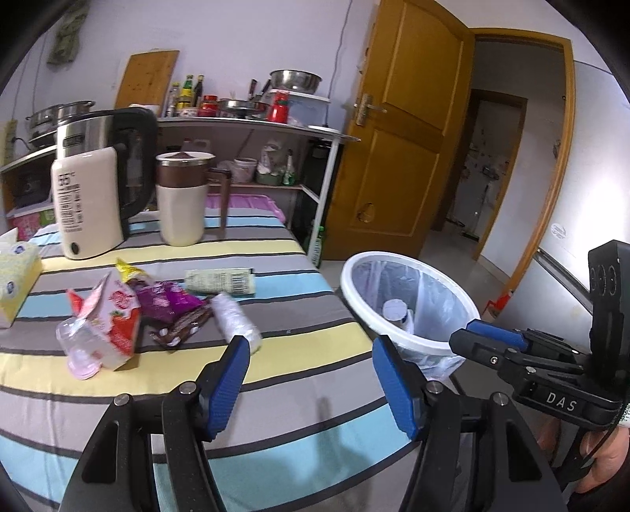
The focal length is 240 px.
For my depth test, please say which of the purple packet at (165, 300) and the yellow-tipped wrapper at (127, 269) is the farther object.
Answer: The yellow-tipped wrapper
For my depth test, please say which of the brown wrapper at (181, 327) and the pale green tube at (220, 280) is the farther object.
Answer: The pale green tube
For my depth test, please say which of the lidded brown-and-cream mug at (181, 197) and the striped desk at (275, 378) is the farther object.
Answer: The lidded brown-and-cream mug
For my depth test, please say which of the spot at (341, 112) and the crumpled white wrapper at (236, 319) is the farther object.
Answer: The spot at (341, 112)
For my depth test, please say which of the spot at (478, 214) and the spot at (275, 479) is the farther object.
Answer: The spot at (478, 214)
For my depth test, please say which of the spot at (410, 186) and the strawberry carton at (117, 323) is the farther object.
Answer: The spot at (410, 186)
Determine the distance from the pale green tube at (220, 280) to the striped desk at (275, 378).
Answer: 128 mm
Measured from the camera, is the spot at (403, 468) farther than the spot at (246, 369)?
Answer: Yes
